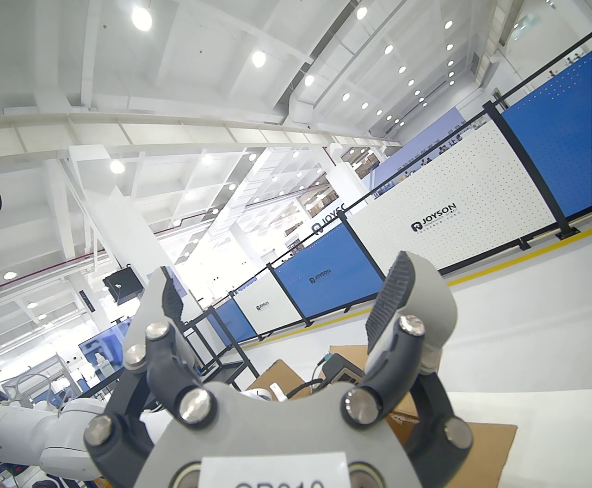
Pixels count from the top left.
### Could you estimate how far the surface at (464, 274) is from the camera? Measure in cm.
203 cm.

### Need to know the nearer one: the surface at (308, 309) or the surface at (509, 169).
The surface at (509, 169).

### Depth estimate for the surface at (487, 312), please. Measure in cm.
148 cm.

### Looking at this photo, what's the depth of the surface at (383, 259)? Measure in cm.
241 cm.

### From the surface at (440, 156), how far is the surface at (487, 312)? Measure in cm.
124 cm.

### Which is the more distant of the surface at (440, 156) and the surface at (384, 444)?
The surface at (440, 156).

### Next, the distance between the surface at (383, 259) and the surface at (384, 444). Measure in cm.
254 cm.

